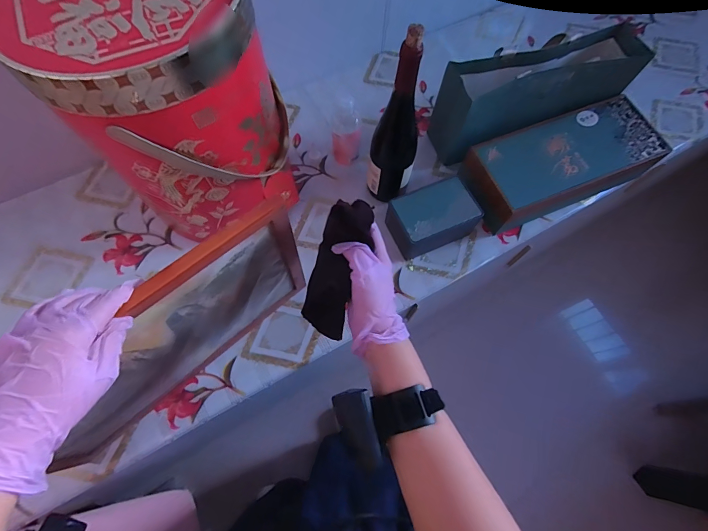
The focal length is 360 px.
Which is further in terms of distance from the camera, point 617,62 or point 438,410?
point 617,62

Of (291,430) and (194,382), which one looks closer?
(194,382)

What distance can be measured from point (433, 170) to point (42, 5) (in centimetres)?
62.2

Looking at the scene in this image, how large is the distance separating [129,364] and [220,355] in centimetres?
21.1

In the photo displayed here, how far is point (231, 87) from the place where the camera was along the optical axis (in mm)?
419

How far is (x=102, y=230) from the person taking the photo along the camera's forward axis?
0.671 metres

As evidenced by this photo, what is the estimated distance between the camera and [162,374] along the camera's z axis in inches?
18.97

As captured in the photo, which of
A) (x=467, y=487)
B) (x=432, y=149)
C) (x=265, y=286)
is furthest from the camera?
(x=432, y=149)

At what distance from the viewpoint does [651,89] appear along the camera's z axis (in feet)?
2.762

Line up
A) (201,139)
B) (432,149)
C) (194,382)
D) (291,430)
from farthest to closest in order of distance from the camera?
(291,430)
(432,149)
(194,382)
(201,139)

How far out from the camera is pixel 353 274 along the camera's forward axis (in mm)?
368

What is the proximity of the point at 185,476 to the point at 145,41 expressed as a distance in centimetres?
129.7

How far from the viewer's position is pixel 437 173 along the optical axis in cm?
75.0

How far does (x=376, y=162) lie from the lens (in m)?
0.624

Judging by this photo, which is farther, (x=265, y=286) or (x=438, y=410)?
(x=265, y=286)

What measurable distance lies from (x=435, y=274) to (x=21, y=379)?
56.6cm

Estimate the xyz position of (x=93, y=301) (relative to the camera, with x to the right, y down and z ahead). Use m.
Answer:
(-0.219, 0.030, 0.301)

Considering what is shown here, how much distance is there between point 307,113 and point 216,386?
591 mm

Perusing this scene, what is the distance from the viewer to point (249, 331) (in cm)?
61.3

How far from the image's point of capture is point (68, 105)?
365mm

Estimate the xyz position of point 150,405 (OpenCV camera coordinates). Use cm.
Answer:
(-31.1, 21.3, 54.8)

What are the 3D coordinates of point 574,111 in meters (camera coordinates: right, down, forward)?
(0.430, -0.301, 0.700)

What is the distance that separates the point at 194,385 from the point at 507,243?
615mm
